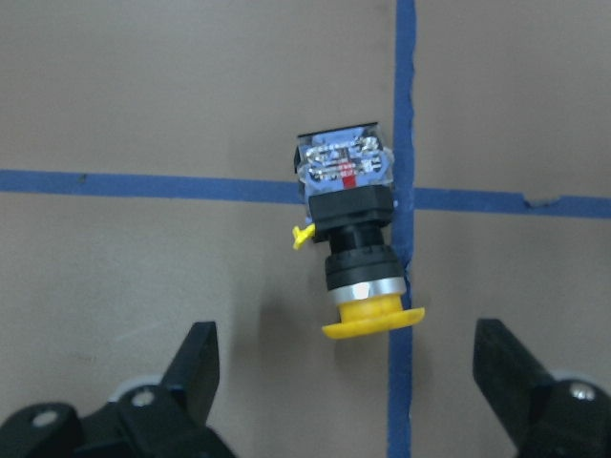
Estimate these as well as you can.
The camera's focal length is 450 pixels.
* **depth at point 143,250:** 18.8 centimeters
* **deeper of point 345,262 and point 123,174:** Point 123,174
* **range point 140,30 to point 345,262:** 14.4 centimeters
